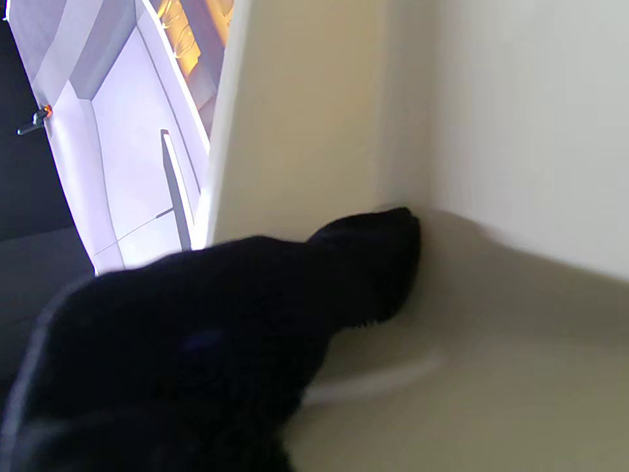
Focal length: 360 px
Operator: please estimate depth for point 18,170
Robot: 176.8 cm
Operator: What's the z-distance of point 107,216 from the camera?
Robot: 73.2 cm
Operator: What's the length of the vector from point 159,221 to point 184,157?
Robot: 13.3 cm
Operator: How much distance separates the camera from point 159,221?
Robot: 64.4 cm
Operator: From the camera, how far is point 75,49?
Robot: 68.8 cm
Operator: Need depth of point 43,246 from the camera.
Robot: 171.3 cm
